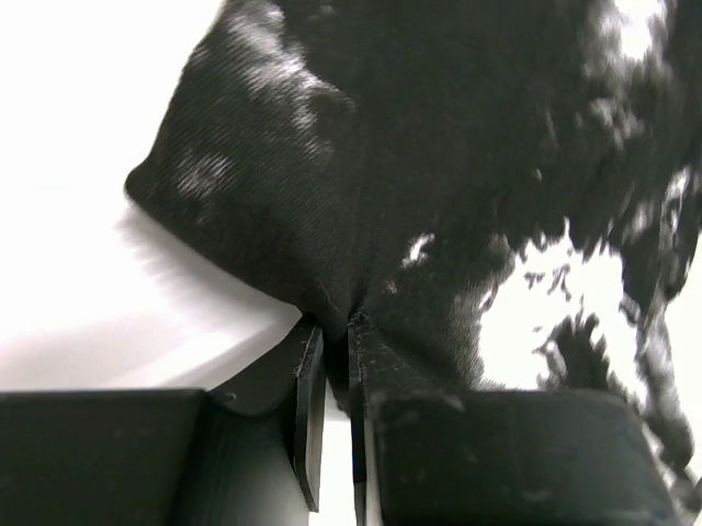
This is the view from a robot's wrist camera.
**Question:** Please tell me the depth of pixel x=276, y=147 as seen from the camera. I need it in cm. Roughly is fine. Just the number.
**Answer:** 12

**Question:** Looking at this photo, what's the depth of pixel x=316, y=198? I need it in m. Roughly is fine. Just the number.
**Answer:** 0.13

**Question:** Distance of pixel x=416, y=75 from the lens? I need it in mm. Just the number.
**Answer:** 147

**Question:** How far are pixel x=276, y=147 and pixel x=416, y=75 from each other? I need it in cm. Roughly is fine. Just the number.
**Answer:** 6

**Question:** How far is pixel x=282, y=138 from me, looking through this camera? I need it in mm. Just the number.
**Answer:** 123

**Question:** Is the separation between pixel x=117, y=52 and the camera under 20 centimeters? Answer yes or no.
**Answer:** yes

